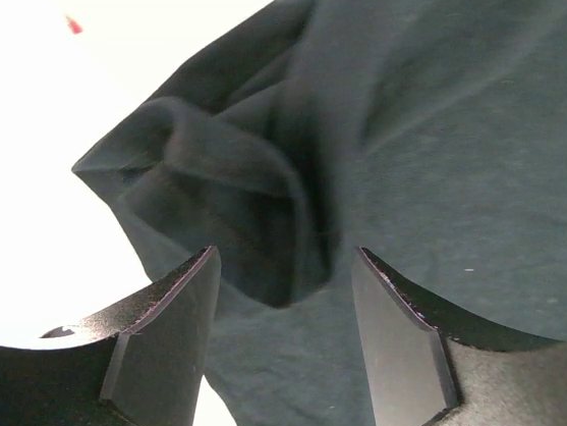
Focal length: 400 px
(1) Tell me if the surface at [115, 245] is nearer to the camera than 30 centimeters. Reply YES or NO.
Solution: YES.
(2) depth of the surface at [475, 187]
Solution: Roughly 16.8 centimeters.
(3) Measure the straight-line distance from the surface at [382, 365] to the surface at [450, 264].
Solution: Roughly 10.2 centimeters.
(4) Is the surface at [264, 361] more in the foreground than the surface at [450, 264]? Reply YES or NO.
Solution: NO.
